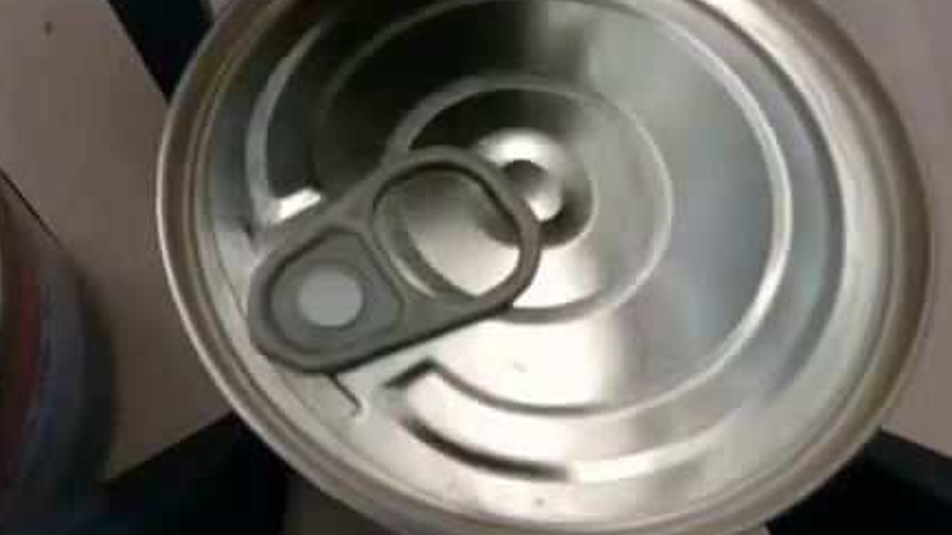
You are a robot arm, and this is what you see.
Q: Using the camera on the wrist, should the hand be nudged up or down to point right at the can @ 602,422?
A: Go up.
